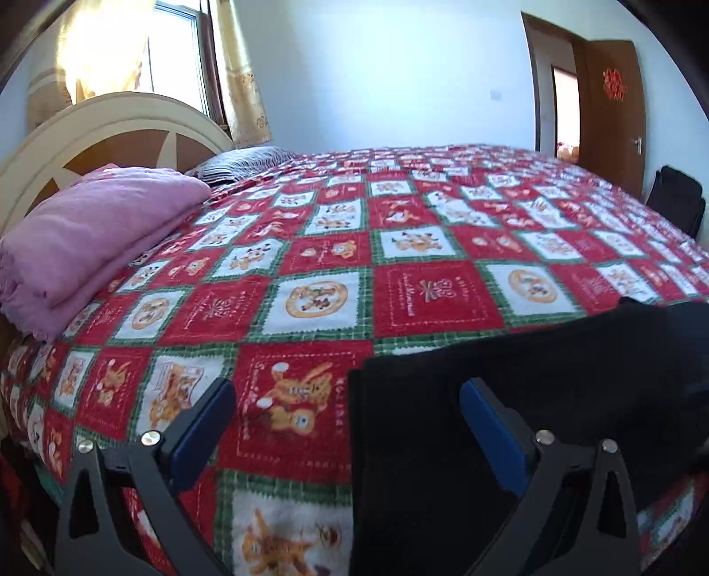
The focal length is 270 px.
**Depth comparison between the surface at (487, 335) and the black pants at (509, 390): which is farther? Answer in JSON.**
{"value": "surface at (487, 335)"}

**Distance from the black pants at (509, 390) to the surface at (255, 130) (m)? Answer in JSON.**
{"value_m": 1.846}

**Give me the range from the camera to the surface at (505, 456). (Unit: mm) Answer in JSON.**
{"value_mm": 61}

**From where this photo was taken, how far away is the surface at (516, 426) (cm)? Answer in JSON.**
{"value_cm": 6.5}

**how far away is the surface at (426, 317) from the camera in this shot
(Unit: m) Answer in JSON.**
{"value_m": 0.185}

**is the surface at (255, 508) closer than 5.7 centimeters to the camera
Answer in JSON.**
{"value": false}

